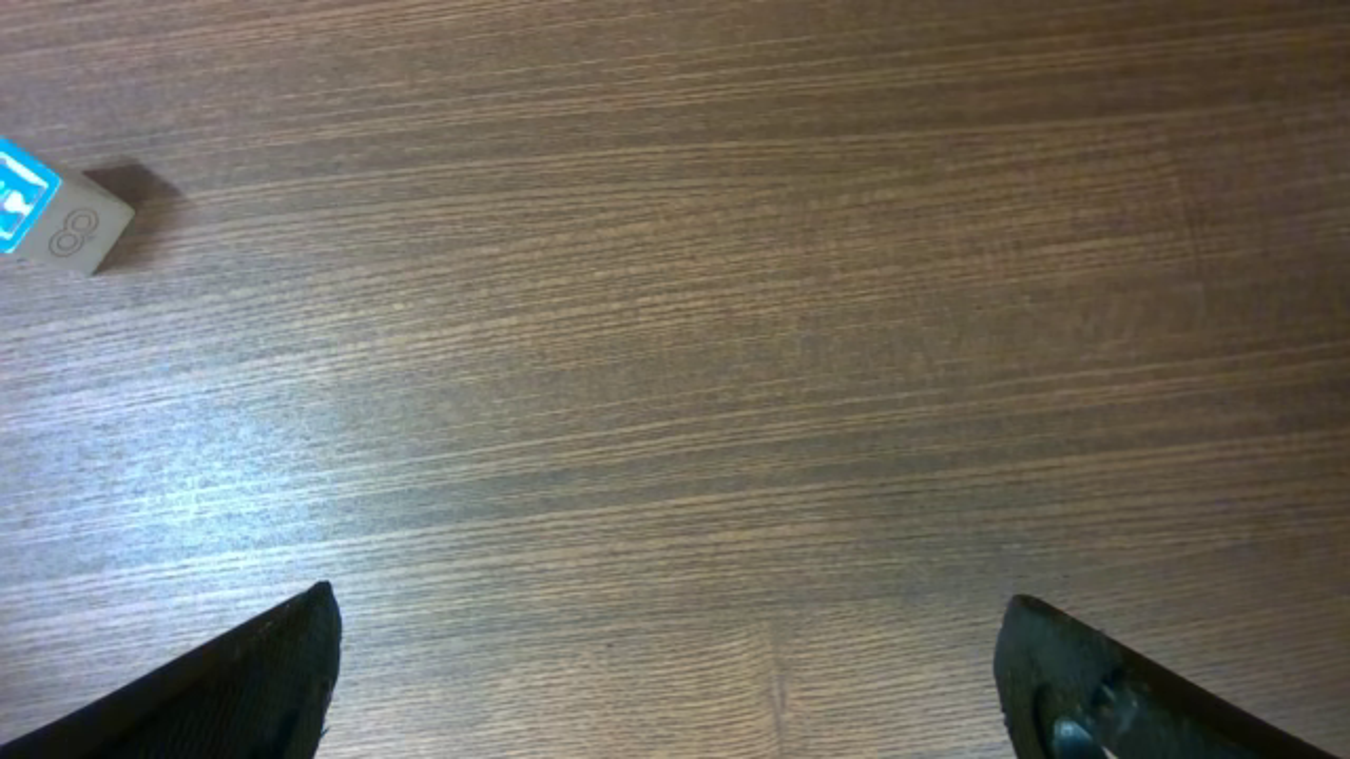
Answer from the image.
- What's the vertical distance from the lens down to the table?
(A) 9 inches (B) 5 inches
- A
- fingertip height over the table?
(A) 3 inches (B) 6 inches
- B
